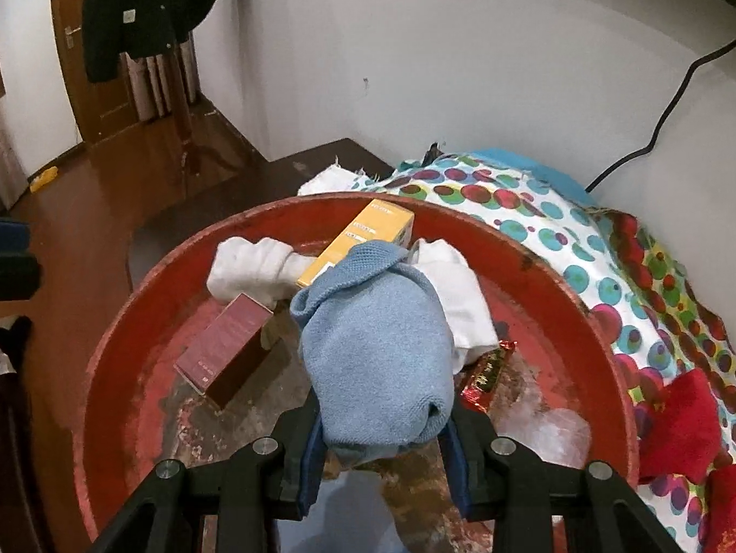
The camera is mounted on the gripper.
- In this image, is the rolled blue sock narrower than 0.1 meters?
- yes
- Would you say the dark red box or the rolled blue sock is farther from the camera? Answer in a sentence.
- My answer is the dark red box.
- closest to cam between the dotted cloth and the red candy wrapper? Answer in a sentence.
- The red candy wrapper is nearer the lens.
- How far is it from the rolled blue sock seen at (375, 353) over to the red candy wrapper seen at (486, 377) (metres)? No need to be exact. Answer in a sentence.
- That's roughly 0.11 meters.
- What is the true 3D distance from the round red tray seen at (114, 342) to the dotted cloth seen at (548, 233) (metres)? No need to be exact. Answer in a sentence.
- I'd say 0.33 meters.
